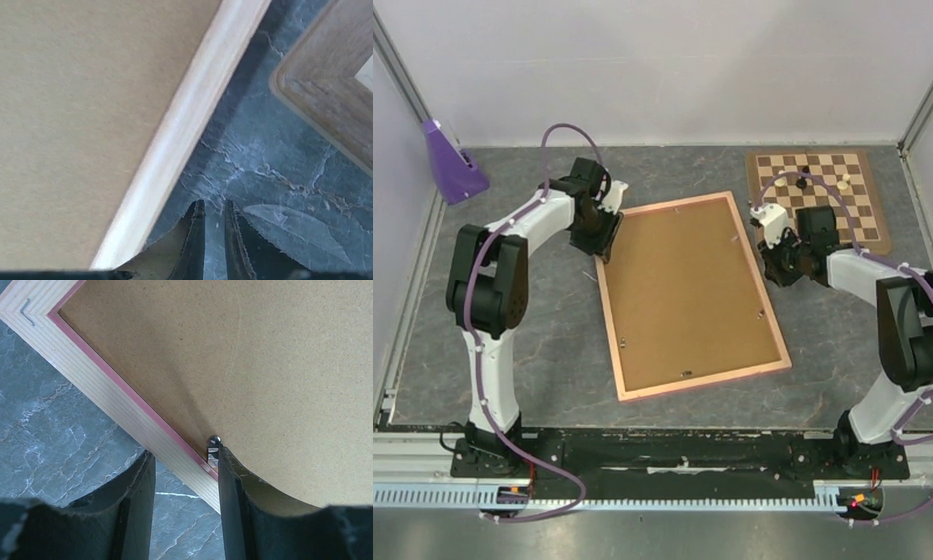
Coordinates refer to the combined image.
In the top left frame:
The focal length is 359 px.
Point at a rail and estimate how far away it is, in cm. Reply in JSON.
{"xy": [199, 99], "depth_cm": 14.0}
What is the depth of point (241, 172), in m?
0.160
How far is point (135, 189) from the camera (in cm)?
14.9
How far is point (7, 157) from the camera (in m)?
0.154
